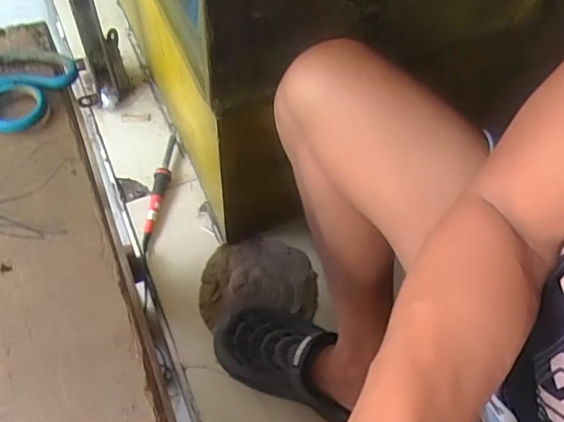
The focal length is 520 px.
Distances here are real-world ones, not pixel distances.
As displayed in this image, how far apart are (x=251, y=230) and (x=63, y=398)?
59.9cm

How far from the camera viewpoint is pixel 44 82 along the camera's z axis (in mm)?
381

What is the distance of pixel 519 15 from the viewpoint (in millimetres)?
668

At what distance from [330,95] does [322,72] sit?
0.02m

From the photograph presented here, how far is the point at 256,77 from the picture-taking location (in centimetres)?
55.9

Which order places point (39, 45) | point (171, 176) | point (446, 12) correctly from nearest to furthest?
1. point (39, 45)
2. point (446, 12)
3. point (171, 176)

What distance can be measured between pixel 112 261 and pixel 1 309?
0.07 metres

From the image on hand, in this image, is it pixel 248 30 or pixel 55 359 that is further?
pixel 248 30

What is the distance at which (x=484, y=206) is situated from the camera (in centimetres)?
33.8

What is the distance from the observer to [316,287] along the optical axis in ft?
2.79

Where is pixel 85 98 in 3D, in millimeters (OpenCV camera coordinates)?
(-388, -222, 1012)

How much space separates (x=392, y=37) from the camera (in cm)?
59.5

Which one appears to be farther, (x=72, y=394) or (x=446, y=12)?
(x=446, y=12)

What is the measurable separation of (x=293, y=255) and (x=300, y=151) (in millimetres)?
400

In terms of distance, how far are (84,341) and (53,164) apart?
0.13 meters

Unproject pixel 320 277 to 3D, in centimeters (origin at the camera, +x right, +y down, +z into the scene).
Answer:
(6.1, 10.7, 86.1)

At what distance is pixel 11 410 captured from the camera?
0.895 feet

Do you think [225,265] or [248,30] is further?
[225,265]

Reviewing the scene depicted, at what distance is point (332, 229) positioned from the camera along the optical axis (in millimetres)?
539

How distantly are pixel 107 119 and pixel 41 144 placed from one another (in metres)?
0.69

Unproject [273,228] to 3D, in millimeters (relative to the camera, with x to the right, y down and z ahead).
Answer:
(-16, 29, 889)

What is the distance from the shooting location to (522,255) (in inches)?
12.95

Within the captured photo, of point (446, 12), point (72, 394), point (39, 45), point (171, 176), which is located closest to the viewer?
point (72, 394)
